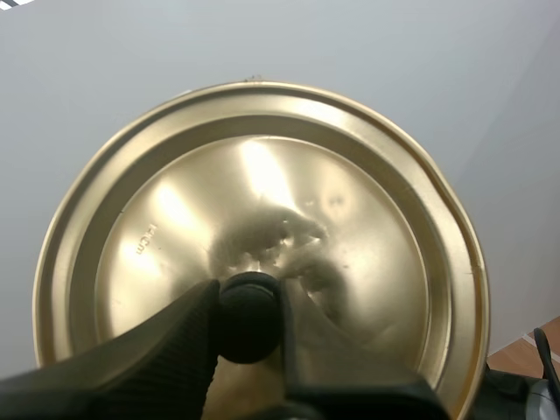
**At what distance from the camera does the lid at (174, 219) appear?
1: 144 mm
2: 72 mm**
1: 144 mm

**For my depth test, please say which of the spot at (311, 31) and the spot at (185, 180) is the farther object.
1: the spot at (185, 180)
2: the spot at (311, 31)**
2: the spot at (311, 31)

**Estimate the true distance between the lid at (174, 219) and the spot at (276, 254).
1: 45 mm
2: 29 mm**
1: 45 mm

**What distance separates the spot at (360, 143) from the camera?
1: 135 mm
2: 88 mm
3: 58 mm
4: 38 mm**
1: 135 mm

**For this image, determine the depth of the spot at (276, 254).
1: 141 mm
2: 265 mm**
1: 141 mm

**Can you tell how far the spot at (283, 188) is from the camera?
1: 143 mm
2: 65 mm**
1: 143 mm

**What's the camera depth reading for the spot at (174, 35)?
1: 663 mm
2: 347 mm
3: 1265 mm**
2: 347 mm

